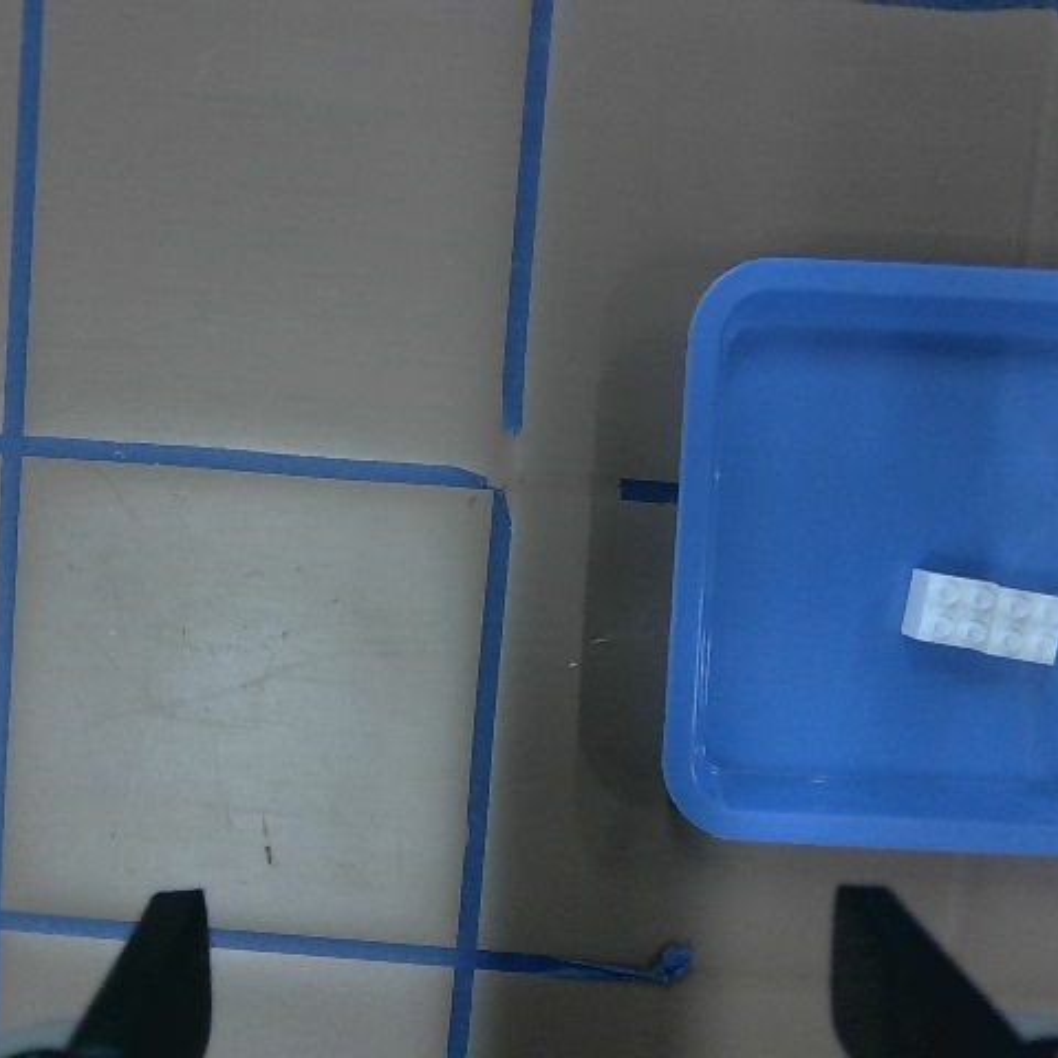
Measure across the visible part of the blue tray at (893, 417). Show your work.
Actual size ≈ 26.3 cm
Edge pixels: (902, 847), (928, 268)
Size in pixels = sqrt((928 - 902)^2 + (847 - 268)^2) = 580 px
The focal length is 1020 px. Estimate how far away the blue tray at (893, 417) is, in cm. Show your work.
Distance = focal length * actual size / size in pixels = 1020 * 26.3 / 580 = 46.3 cm
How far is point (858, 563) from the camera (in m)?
0.491
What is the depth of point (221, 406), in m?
0.496
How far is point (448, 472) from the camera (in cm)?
49.5
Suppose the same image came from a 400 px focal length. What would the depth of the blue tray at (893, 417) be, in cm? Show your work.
Distance = focal length * actual size / size in pixels = 400 * 26.3 / 580 = 18.1 cm
